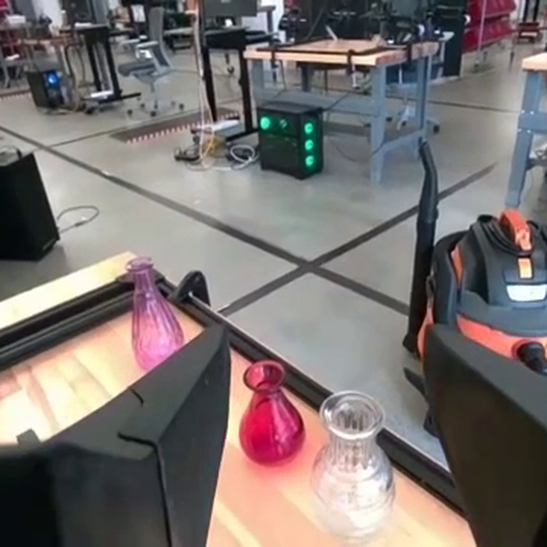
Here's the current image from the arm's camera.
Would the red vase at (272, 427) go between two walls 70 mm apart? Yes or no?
yes
